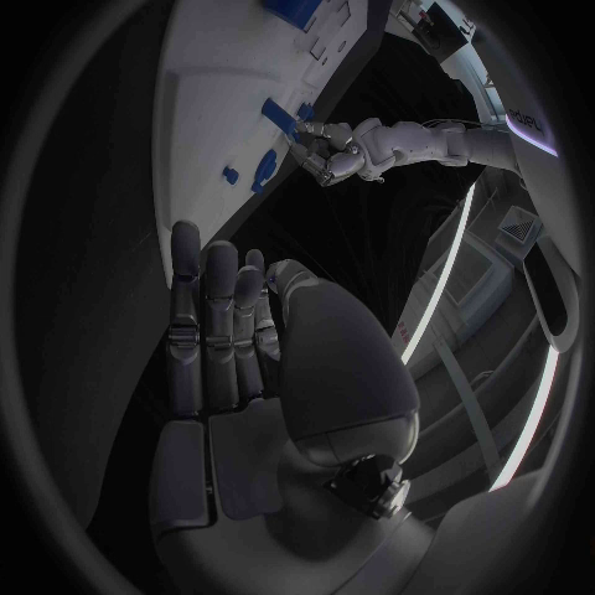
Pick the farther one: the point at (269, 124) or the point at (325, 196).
It would be the point at (325, 196).
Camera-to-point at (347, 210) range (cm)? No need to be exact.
82 cm, roughly.
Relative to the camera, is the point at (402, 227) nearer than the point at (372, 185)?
Nope.
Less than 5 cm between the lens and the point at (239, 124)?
Nope.
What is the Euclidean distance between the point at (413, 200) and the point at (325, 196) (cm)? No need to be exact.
About 76 cm.
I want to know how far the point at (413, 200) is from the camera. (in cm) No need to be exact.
Close to 95 cm.
